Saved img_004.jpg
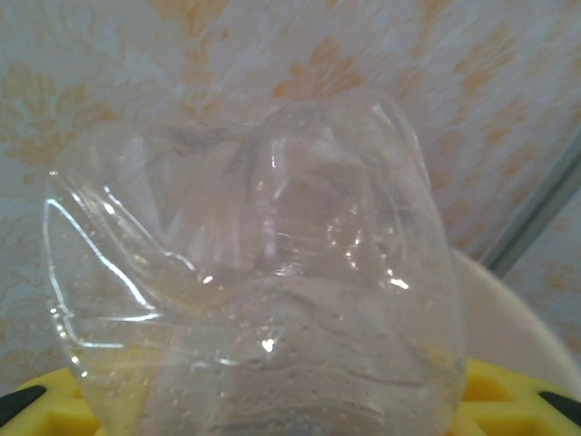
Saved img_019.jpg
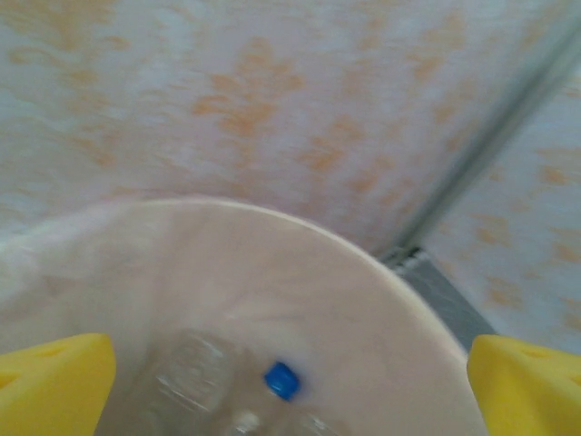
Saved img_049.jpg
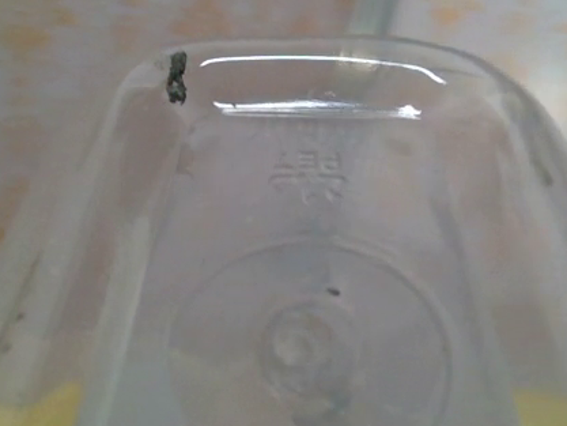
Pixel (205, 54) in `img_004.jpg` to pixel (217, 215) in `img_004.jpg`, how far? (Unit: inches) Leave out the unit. 3.4
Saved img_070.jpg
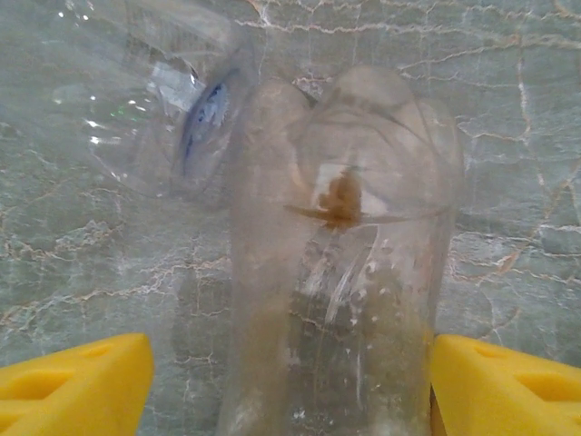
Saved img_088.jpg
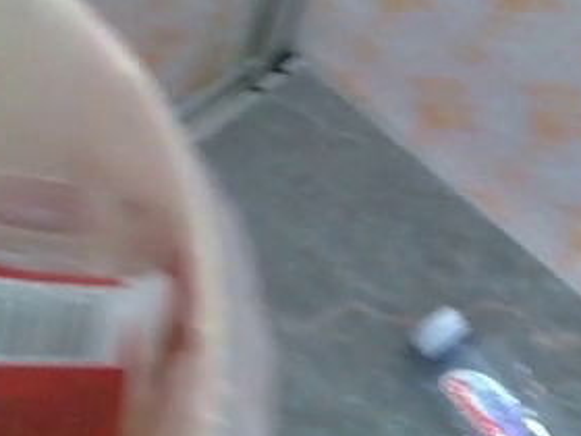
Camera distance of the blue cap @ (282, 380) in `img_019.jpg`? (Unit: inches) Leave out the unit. 11.7
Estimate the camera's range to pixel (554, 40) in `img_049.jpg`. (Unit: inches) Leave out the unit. 20.1
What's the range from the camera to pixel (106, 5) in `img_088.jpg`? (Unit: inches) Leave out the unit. 18.7
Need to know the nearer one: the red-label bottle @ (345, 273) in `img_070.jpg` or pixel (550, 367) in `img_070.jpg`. pixel (550, 367) in `img_070.jpg`
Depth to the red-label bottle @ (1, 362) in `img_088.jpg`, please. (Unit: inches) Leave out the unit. 6.7
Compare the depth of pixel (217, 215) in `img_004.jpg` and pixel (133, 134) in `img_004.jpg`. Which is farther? pixel (217, 215) in `img_004.jpg`
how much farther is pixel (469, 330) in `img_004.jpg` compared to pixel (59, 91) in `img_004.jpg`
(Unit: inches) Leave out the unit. 5.1
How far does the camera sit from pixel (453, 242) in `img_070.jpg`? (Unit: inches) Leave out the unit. 5.1
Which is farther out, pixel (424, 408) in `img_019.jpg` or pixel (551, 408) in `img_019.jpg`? pixel (424, 408) in `img_019.jpg`
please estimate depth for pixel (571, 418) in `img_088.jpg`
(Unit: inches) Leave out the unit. 20.6
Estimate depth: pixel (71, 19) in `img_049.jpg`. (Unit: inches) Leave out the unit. 12.0
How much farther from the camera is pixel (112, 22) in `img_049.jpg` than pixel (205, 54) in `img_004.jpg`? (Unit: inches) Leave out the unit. 6.4
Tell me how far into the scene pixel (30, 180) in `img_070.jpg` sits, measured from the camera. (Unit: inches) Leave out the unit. 5.3
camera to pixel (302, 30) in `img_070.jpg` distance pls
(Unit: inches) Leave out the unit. 5.2
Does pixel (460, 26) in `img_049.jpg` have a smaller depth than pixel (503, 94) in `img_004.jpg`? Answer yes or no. No.
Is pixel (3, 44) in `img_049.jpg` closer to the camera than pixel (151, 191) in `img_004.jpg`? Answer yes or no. No.
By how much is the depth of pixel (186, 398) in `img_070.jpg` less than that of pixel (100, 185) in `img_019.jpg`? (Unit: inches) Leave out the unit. 1.3
